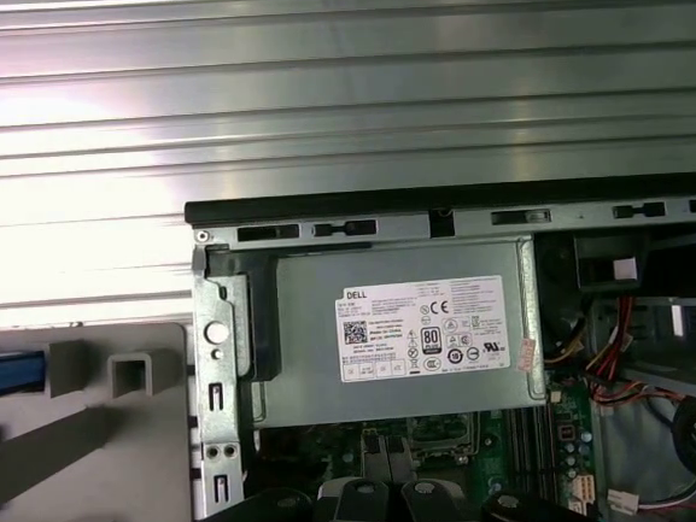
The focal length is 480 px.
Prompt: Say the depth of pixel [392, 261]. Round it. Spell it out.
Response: twenty-two centimetres

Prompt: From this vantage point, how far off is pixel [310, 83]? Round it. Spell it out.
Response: thirty-nine centimetres

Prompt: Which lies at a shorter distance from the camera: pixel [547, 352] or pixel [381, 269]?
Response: pixel [381, 269]

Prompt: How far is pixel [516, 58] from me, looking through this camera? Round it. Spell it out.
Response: thirty-nine centimetres

